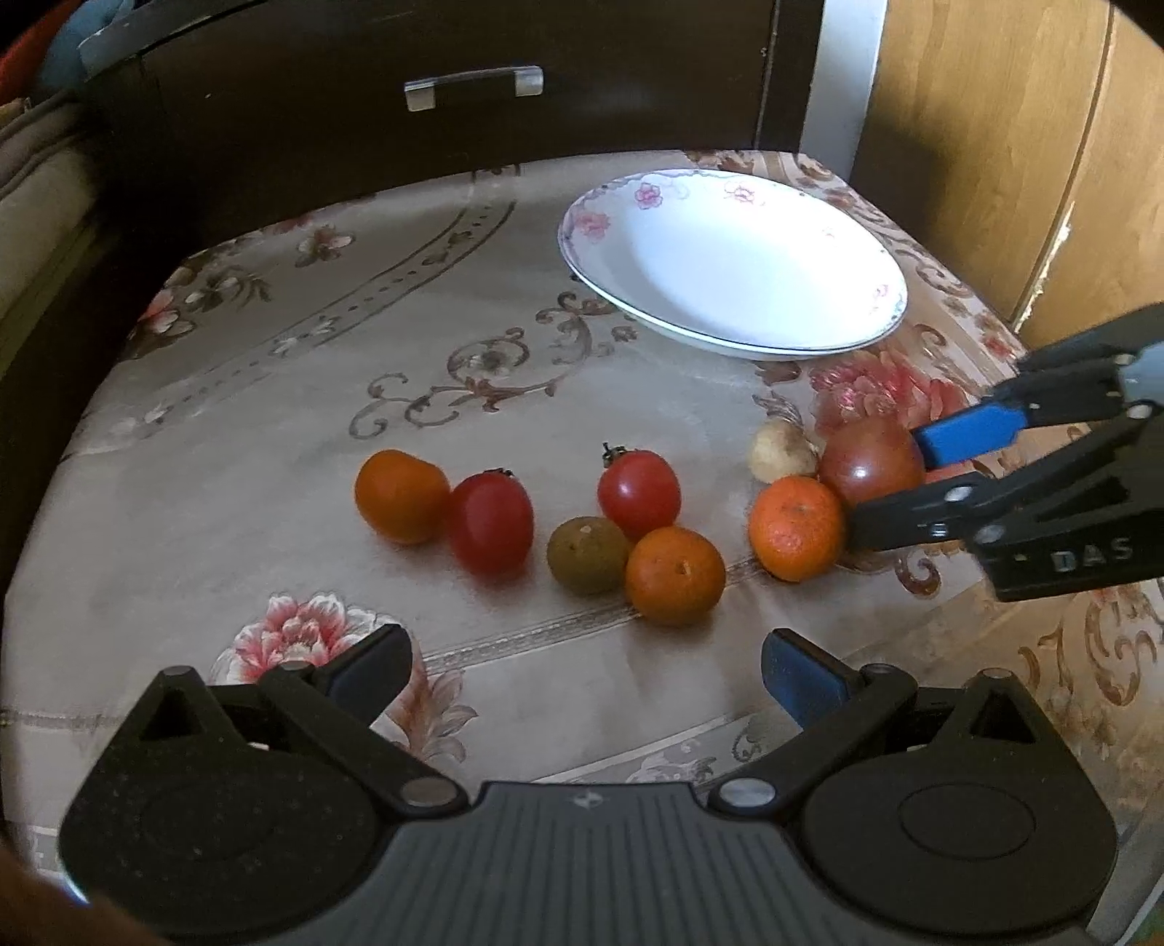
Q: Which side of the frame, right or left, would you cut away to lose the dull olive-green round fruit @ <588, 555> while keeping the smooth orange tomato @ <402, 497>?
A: right
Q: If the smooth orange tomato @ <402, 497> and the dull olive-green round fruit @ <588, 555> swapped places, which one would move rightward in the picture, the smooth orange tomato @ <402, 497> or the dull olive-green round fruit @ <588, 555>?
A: the smooth orange tomato
